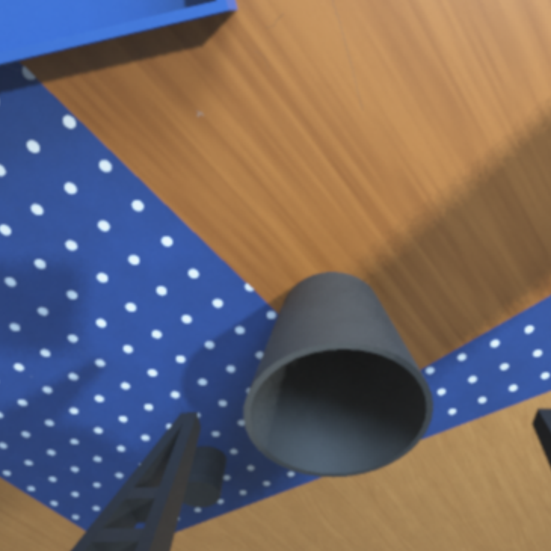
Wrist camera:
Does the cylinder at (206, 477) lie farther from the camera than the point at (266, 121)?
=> yep
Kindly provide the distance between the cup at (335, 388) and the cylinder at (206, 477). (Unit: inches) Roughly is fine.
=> ~5 in
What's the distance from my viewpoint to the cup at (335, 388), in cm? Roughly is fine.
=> ~25 cm
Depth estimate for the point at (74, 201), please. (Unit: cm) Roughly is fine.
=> ~24 cm
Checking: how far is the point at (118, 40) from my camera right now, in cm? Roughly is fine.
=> ~21 cm
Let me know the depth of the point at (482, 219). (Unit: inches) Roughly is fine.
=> ~9 in
